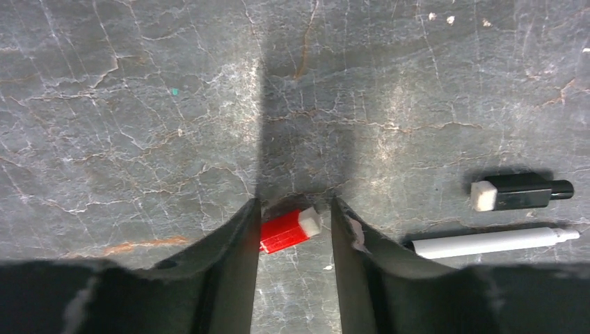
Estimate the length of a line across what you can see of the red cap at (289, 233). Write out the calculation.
Real size: about 1.5 cm
Edge pixels: (283, 215), (293, 244)
Size in the image = sqrt((293 - 283)^2 + (244 - 215)^2) = 31 px
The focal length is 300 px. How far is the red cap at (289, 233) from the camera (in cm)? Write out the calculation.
Distance from the camera = focal length * real size / size in the image = 300 * 1.5 / 31 = 14.5 cm
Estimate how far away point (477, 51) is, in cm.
11.6
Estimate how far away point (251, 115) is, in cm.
13.2
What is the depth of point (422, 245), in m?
0.15
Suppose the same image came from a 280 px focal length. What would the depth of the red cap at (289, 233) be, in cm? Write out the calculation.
Distance from the camera = focal length * real size / size in the image = 280 * 1.5 / 31 = 13.5 cm
